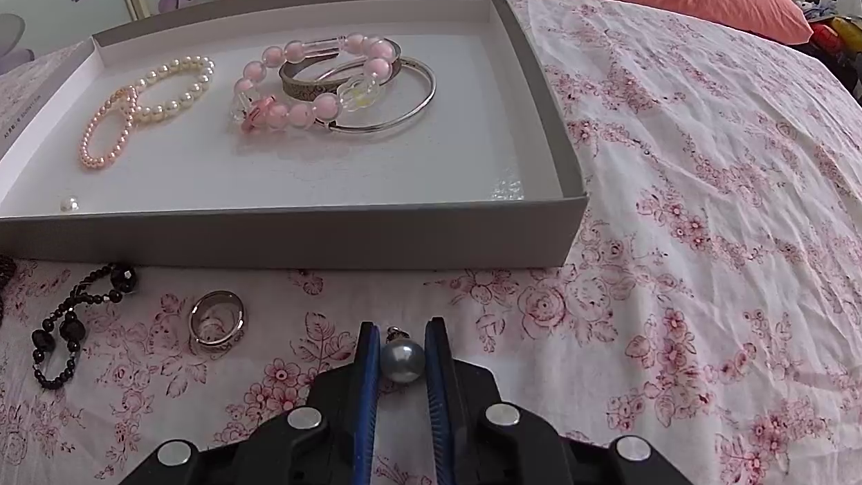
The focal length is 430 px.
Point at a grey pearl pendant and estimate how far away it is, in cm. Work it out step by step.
Position in the image: (402, 361)
Opposite edges: (394, 382), (410, 336)
Span in the image = sqrt((410 - 394)^2 + (382 - 336)^2) = 49 px
Physical span: about 1.4 cm
Depth = focal length * physical span / span in the image = 430 * 1.4 / 49 = 12.3 cm
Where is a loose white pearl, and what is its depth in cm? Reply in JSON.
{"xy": [70, 203], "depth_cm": 16.2}
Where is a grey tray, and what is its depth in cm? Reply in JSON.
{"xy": [279, 247], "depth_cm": 13.2}
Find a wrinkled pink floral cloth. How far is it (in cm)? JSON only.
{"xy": [715, 230], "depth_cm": 14.7}
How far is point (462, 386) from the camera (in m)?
0.085
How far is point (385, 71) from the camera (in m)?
0.185
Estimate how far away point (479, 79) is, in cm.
21.5
